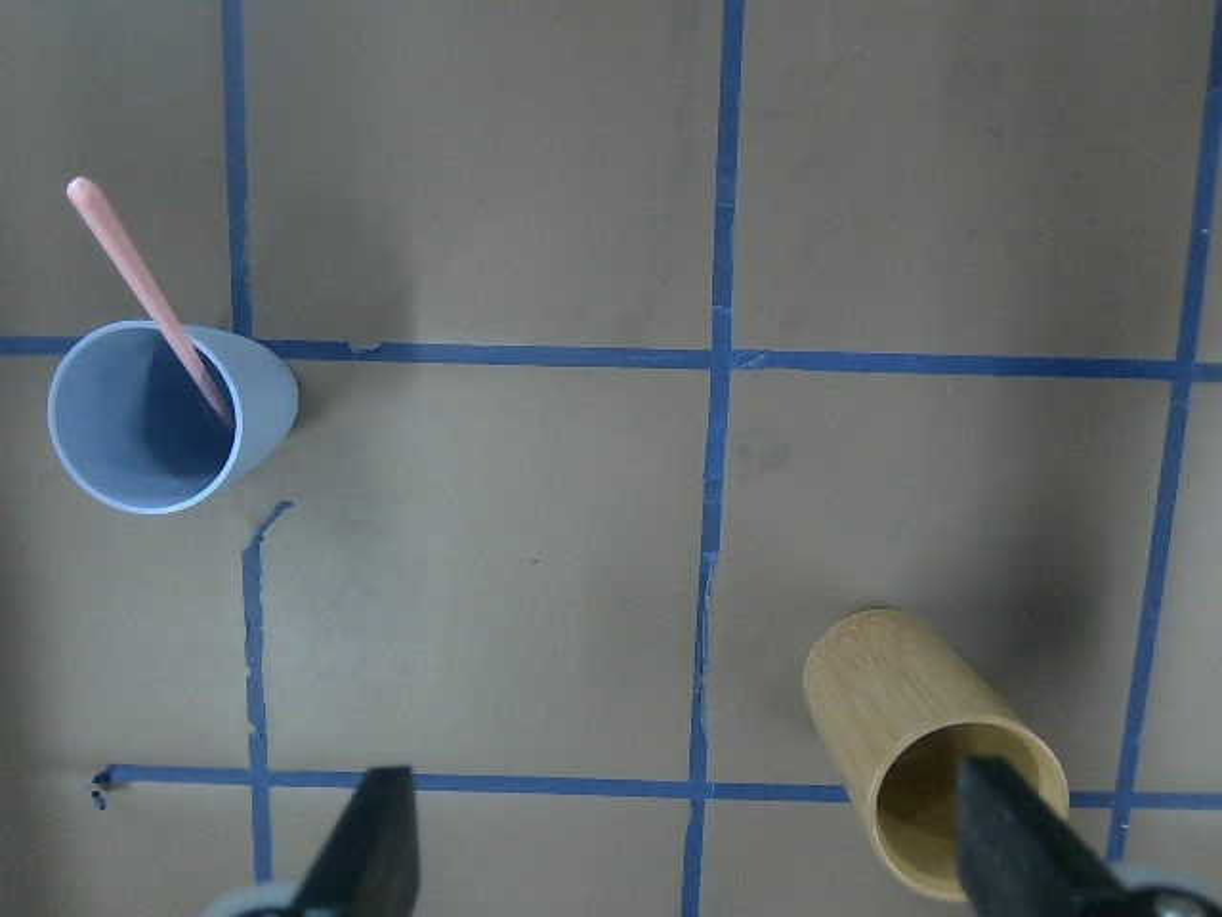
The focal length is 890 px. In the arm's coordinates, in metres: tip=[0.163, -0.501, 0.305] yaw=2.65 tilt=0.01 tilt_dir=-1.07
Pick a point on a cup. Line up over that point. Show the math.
Cup: pixel (138, 438)
Spot straight below the gripper: (645, 507)
Error right in the image ≈ -0.233 m
Error up in the image ≈ 0.047 m
Image right, in the arm's axes = (cos(yaw), sin(yaw)) = (cos(2.65), sin(2.65)) = (-0.882, 0.472)
Image up, in the arm's axes = (-sin(yaw), cos(yaw)) = (-0.472, -0.882)
Move = error right · image right + error up · image up = -0.233 · (-0.882, 0.472) + 0.047 · (-0.472, -0.882) = (0.183, -0.151) m
New position = tip + move = (0.163, -0.501) + (0.183, -0.151) = (0.346, -0.652) m
Length of the move = √(0.183² + (-0.151)²) = 0.237 m
Already lined up (within 0.02 m)? 0.237 ≥ 0.02, so no
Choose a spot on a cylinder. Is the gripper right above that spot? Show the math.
Cylinder: pixel (898, 705)
Spot straight below the gripper: (645, 507)
Error right in the image ≈ 0.103 m
Error up in the image ≈ -0.072 m
Image right, in the arm's axes = (cos(yaw), sin(yaw)) = (cos(2.65), sin(2.65)) = (-0.882, 0.472)
Image up, in the arm's axes = (-sin(yaw), cos(yaw)) = (-0.472, -0.882)
Move = error right · image right + error up · image up = 0.103 · (-0.882, 0.472) + (-0.072) · (-0.472, -0.882) = (-0.057, 0.112) m
New position = tip + move = (0.163, -0.501) + (-0.057, 0.112) = (0.106, -0.389) m
Length of the move = √((-0.057)² + 0.112²) = 0.126 m
Lined up (within 0.02 m)? 0.126 ≥ 0.02, so no
